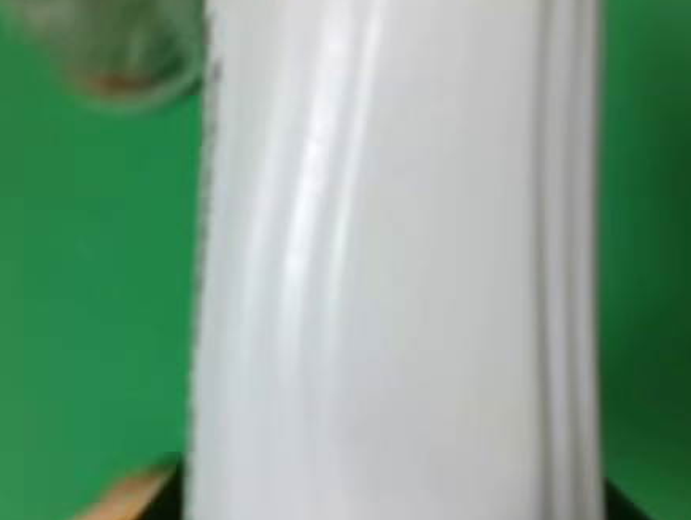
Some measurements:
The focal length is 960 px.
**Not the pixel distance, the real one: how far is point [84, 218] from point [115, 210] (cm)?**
0.9 cm

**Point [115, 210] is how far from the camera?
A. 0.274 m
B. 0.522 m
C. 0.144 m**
A

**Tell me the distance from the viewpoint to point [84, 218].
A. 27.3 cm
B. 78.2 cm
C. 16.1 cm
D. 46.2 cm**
A

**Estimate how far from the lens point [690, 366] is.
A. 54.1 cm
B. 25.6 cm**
B

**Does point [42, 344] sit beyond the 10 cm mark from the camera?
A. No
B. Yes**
B

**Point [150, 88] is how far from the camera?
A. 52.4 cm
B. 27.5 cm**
B

